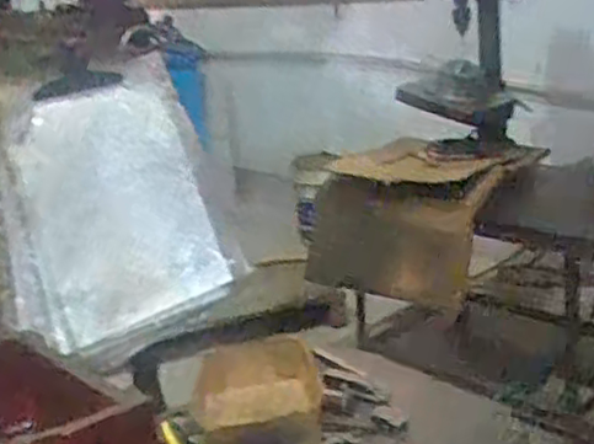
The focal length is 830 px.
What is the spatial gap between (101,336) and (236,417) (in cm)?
17.7

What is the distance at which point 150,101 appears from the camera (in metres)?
1.002

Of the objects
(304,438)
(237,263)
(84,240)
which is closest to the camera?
(304,438)

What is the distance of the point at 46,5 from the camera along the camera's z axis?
3.396 ft

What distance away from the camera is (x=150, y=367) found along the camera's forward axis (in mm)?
980

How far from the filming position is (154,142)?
0.999 m

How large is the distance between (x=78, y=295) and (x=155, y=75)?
0.292 m

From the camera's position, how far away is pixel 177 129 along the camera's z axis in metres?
1.041

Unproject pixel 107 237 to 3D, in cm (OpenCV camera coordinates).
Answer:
(-21.5, 1.8, 94.9)

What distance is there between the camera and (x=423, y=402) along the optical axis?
3.172 ft

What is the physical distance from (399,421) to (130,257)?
1.161 feet

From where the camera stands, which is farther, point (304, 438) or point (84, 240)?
point (84, 240)

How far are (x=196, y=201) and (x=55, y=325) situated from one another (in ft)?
0.726

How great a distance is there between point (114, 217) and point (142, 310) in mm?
113

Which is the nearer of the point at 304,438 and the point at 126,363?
the point at 304,438

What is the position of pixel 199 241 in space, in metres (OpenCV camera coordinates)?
(-0.118, 0.024, 1.013)

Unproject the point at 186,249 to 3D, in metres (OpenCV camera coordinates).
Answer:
(-0.133, 0.032, 1.003)

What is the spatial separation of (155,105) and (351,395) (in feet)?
1.366

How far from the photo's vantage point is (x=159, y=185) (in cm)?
99.2

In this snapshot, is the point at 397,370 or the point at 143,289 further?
the point at 397,370

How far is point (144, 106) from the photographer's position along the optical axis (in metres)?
0.996

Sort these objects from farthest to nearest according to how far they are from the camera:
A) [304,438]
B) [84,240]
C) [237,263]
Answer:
1. [237,263]
2. [84,240]
3. [304,438]

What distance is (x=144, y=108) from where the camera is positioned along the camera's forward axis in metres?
0.998
